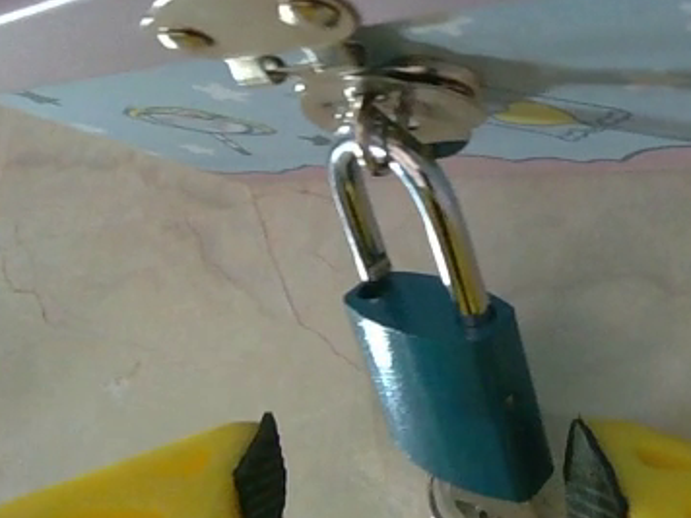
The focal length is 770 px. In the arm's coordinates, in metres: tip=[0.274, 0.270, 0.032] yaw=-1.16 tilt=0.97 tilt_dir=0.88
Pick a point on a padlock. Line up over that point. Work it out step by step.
Padlock: at (447, 373)
Going straight down, the gripper lands at: (428, 460)
Offset right in the picture ≈ 0.008 m
Offset up in the picture ≈ 0.010 m
Picture right, in the arm's axes = (cos(yaw), sin(yaw)) = (cos(-1.16), sin(-1.16)) = (0.399, -0.917)
Picture up, in the arm's axes = (-sin(yaw), cos(yaw)) = (0.917, 0.399)
Move = offset right × picture right + offset up × picture up = 0.008 × (0.399, -0.917) + 0.010 × (0.917, 0.399) = (0.012, -0.003) m
Goal = tip + move = (0.274, 0.270) + (0.012, -0.003) = (0.286, 0.267) m
Length of the move = √(0.012² + (-0.003)²) = 0.012 m
Lined up before the move (within 0.02 m)? 0.012 < 0.02, so yes
